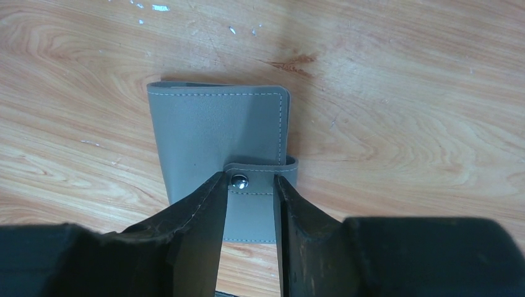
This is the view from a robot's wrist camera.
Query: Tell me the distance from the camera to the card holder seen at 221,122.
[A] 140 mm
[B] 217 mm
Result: [A]
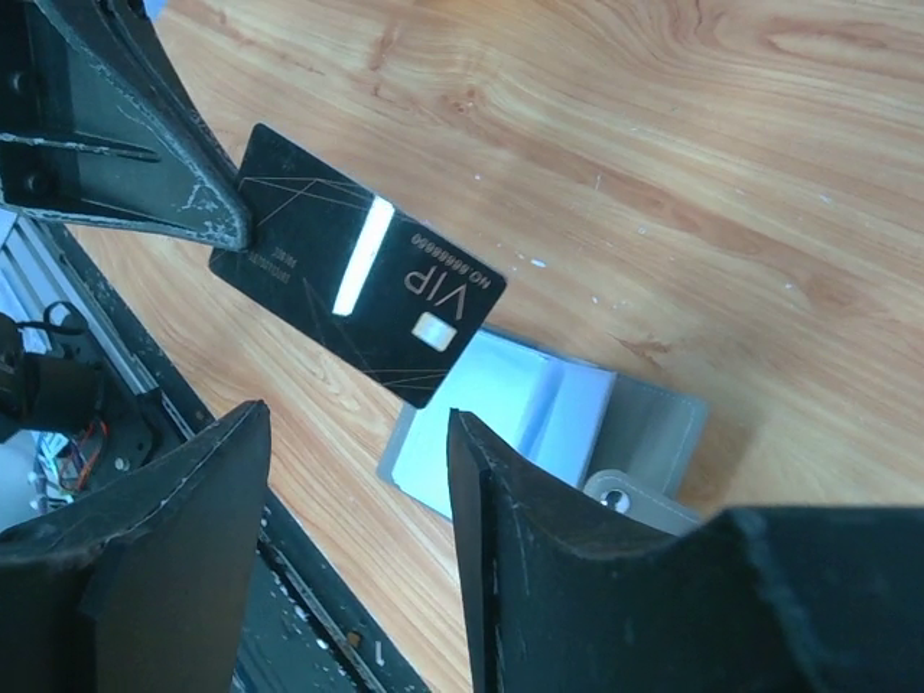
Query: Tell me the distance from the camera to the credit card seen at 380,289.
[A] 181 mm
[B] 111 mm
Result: [A]
